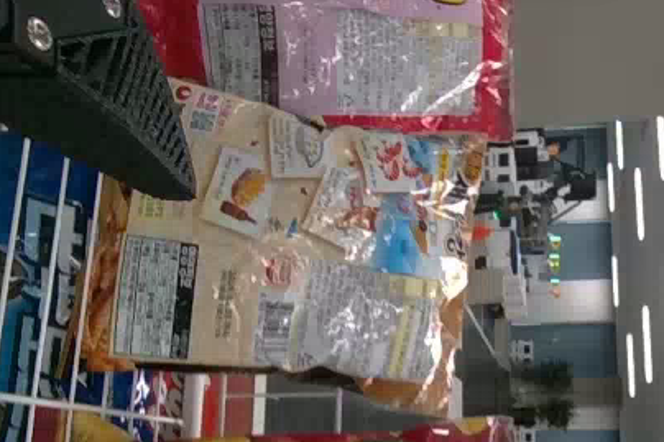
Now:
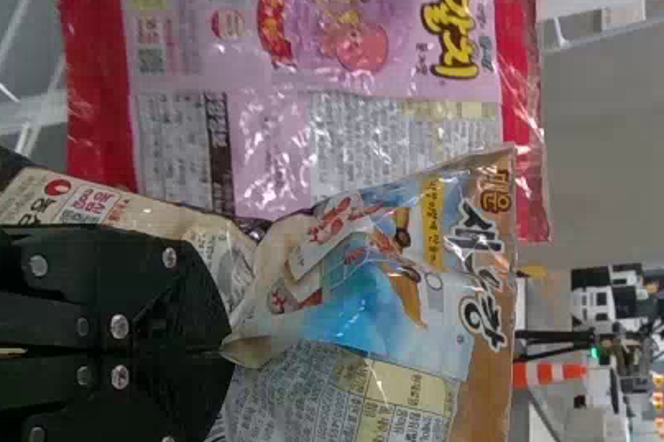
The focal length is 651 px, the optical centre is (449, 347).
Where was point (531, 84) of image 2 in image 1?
[505, 10]
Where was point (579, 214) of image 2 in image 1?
hidden
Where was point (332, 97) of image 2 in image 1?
[355, 14]
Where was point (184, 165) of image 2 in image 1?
[241, 63]
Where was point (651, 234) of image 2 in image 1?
[560, 100]
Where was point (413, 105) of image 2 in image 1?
[415, 24]
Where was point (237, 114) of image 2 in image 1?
[282, 24]
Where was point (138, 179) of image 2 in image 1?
[207, 74]
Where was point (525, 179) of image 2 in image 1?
[497, 89]
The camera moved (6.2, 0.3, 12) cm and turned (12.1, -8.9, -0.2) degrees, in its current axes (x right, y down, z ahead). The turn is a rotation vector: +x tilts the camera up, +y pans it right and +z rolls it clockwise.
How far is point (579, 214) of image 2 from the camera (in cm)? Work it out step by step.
Match in image 1: hidden, so can't triangulate
Depth ~ 205.1 cm
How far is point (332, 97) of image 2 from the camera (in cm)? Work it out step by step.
Match in image 1: (355, 14)
Lens distortion: small
Corrected for the turn = (355, 14) rotated by (-12.1, 8.9, 0.2) degrees = (461, 175)
Shift in x = 461 - 332 = 129 px
Pixels from centre = 461 - 449 = 12 px
Depth = (focal length * move right - pixels from centre * move ahead) / shift = (651 * 6.2 - 12 * 12) / 129 = (4036.2 - 144) / 129 = 3892.2 / 129 = 30.2 cm
